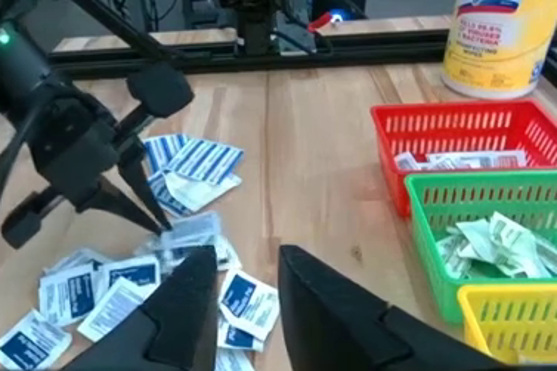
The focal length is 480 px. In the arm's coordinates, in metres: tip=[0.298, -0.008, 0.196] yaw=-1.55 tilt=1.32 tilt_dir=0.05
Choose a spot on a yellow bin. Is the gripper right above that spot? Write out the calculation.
Yellow bin: pixel (544, 322)
Where the gripper would land: below the image
Error right in the image: about 0.170 m
Error up in the image: about 0.111 m
Image right, in the arm's axes = (cos(yaw), sin(yaw)) = (cos(-1.55), sin(-1.55)) = (0.021, -1.000)
Image up, in the arm's axes = (-sin(yaw), cos(yaw)) = (1.000, 0.021)
Move = error right * image right + error up * image up = 0.170 * (0.021, -1.000) + 0.111 * (1.000, 0.021) = (0.115, -0.168) m
Goal = tip + move = (0.298, -0.008) + (0.115, -0.168) = (0.413, -0.176) m
Distance to move = sqrt(0.115^2 + (-0.168)^2) = 0.204 m
Lined up (within 0.02 m)? 0.204 >= 0.02, so no
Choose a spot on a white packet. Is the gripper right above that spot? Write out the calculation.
White packet: pixel (248, 302)
Where the gripper would land: below the image
Error right in the image: about -0.009 m
Error up in the image: about 0.165 m
Image right, in the arm's axes = (cos(yaw), sin(yaw)) = (cos(-1.55), sin(-1.55)) = (0.021, -1.000)
Image up, in the arm's axes = (-sin(yaw), cos(yaw)) = (1.000, 0.021)
Move = error right * image right + error up * image up = -0.009 * (0.021, -1.000) + 0.165 * (1.000, 0.021) = (0.165, 0.012) m
Goal = tip + move = (0.298, -0.008) + (0.165, 0.012) = (0.463, 0.004) m
Distance to move = sqrt(0.165^2 + 0.012^2) = 0.165 m
Lined up (within 0.02 m)? 0.165 >= 0.02, so no
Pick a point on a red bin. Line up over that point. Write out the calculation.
Red bin: pixel (452, 126)
Where the gripper would land: below the image
Error right in the image: about 0.205 m
Error up in the image: about 0.340 m
Image right, in the arm's axes = (cos(yaw), sin(yaw)) = (cos(-1.55), sin(-1.55)) = (0.021, -1.000)
Image up, in the arm's axes = (-sin(yaw), cos(yaw)) = (1.000, 0.021)
Move = error right * image right + error up * image up = 0.205 * (0.021, -1.000) + 0.340 * (1.000, 0.021) = (0.344, -0.198) m
Goal = tip + move = (0.298, -0.008) + (0.344, -0.198) = (0.642, -0.206) m
Distance to move = sqrt(0.344^2 + (-0.198)^2) = 0.397 m
Lined up to begin with (within 0.02 m)? 0.397 >= 0.02, so no
